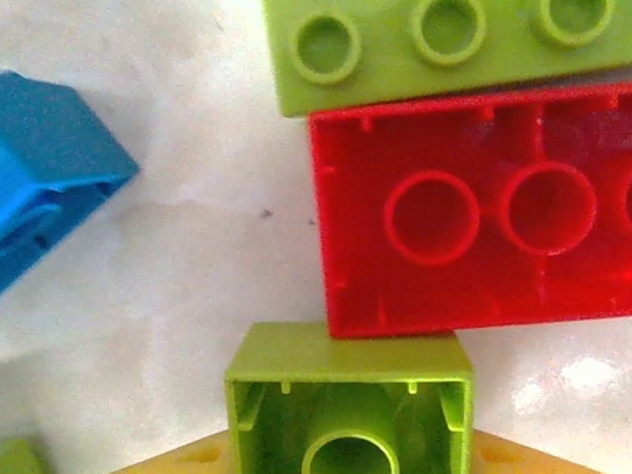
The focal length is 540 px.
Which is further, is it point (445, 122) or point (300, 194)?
point (300, 194)

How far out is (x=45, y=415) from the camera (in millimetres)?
109

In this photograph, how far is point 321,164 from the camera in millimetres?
74

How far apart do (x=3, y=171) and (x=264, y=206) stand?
1.64 inches

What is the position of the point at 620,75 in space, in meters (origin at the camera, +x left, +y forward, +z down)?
(-0.049, 0.085, -0.026)

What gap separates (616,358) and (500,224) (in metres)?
0.045

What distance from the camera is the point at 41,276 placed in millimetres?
104

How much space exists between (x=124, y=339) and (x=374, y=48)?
7.1 cm

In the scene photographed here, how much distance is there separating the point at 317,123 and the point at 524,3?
3.0 centimetres

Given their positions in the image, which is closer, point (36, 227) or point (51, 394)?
point (36, 227)

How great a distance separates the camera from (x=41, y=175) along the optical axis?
0.229 feet

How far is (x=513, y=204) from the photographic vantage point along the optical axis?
74 millimetres

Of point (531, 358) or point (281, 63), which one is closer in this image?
point (281, 63)

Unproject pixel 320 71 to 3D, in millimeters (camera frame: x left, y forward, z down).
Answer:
(-1, 73, -22)

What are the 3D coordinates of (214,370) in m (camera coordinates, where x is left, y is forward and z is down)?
(0.019, 0.104, 0.026)

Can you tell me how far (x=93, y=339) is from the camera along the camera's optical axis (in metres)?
0.105

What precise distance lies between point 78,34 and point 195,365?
0.063 m

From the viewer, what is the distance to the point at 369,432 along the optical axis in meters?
0.074

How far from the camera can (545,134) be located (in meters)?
0.072

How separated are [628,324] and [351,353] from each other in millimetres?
55

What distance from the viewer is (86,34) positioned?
3.74 inches
